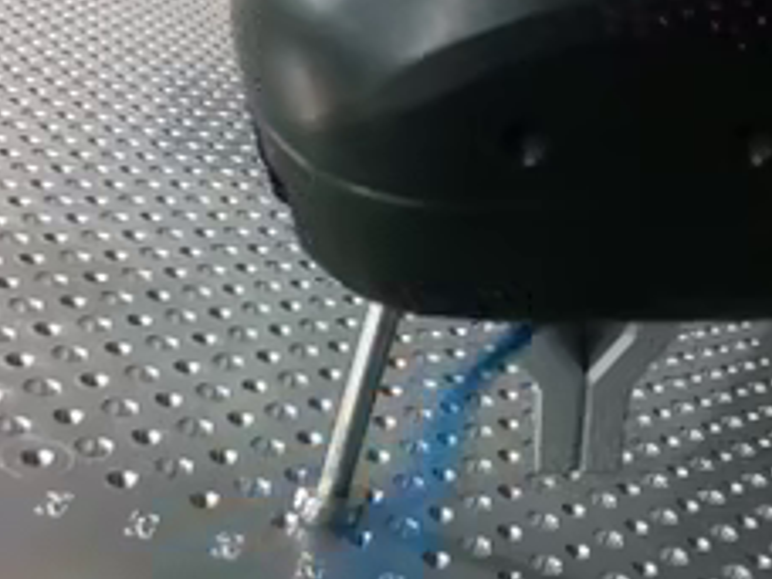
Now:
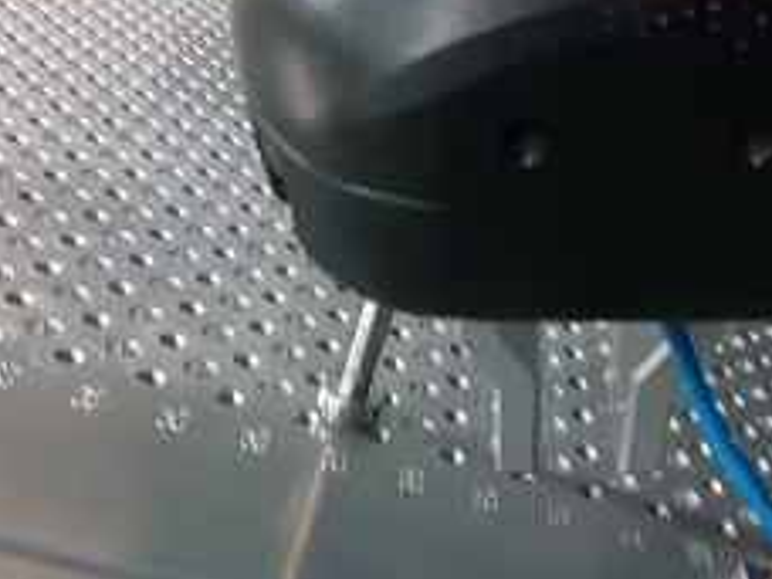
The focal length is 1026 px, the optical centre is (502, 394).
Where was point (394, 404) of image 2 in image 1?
[376, 502]
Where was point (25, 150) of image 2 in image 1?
[3, 232]
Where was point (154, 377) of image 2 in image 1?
[124, 479]
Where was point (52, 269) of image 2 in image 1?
[24, 361]
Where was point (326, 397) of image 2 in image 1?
[305, 496]
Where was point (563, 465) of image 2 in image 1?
[553, 566]
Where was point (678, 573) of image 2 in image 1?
out of view
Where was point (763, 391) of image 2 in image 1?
[762, 476]
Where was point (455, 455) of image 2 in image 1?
[439, 558]
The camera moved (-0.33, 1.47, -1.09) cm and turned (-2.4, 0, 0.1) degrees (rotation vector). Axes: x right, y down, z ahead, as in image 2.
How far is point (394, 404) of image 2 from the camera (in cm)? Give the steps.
Match in image 1: (376, 502)
Lens distortion: small
With the camera's turn undone = (376, 502) rotated by (2.4, 0, -0.1) degrees = (377, 459)
Shift in y = 459 - 404 = 55 px
Pixels from centre = 459 - 394 = 65 px
Depth = (focal length * move down - pixels from centre * move ahead) / shift = (1026 * 1.47 - 65 * (-1.09)) / 55 = (1508.22 - (-70.85)) / 55 = 1579.07 / 55 = 28.7 cm
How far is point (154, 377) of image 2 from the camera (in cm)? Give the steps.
Match in image 1: (124, 479)
Lens distortion: small
With the camera's turn undone = (124, 479) rotated by (2.4, 0, -0.1) degrees = (125, 437)
Shift in y = 437 - 377 = 60 px
Pixels from centre = 437 - 394 = 43 px
Depth = (focal length * move down - pixels from centre * move ahead) / shift = (1026 * 1.47 - 43 * (-1.09)) / 60 = (1508.22 - (-46.87)) / 60 = 1555.09 / 60 = 25.9 cm
